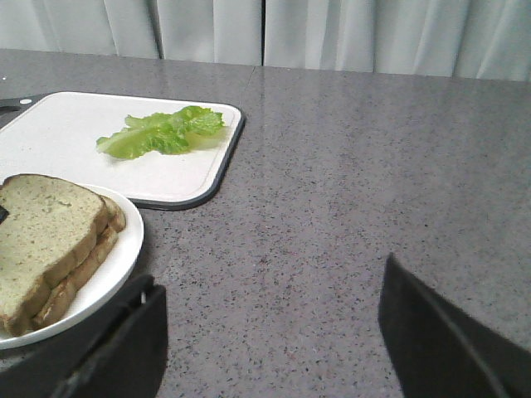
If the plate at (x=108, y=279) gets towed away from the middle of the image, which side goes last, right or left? right
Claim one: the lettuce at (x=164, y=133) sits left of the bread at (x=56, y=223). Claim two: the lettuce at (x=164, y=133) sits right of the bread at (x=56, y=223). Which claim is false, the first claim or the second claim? the first claim
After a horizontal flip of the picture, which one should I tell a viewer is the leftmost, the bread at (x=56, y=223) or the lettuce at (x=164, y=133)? the lettuce
